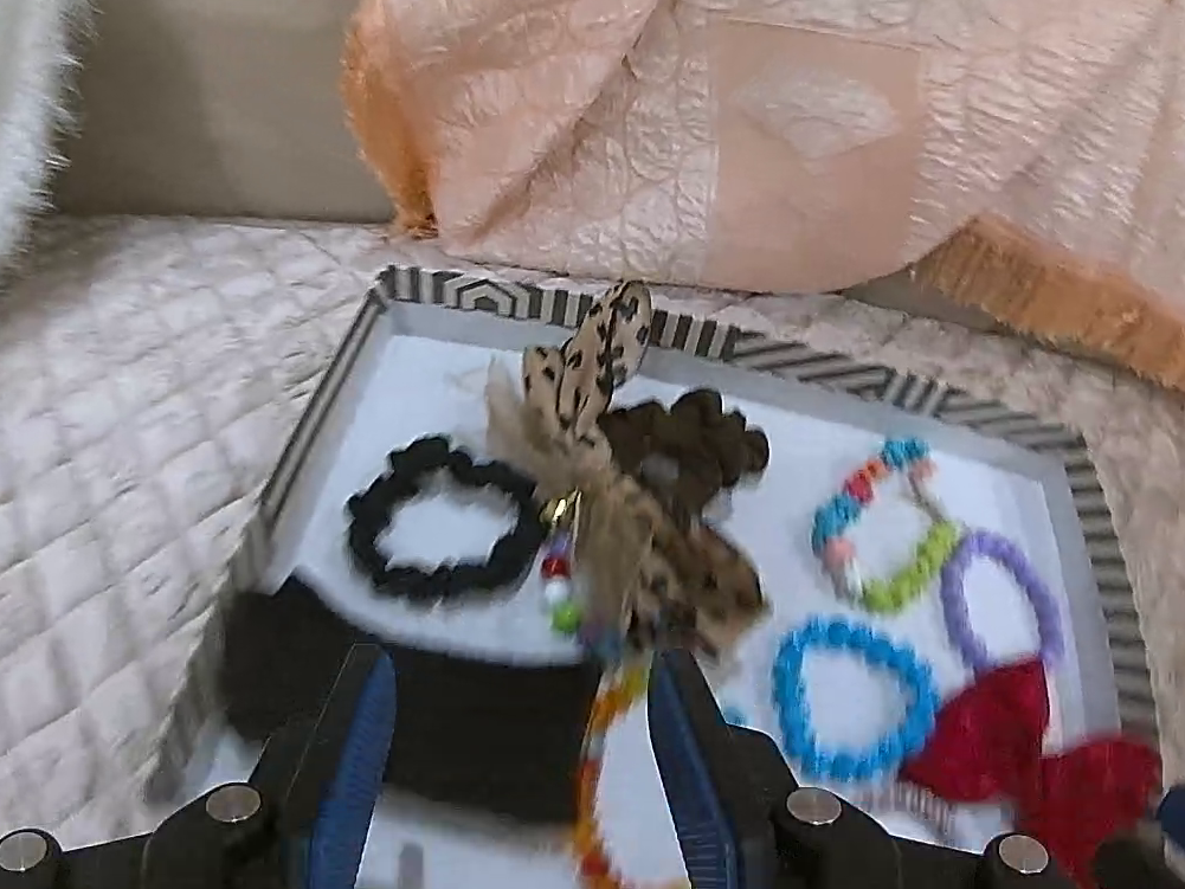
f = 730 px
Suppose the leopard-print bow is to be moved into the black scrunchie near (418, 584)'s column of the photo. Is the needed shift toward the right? no
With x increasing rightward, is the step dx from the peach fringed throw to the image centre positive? no
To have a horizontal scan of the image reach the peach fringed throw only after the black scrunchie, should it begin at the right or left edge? left
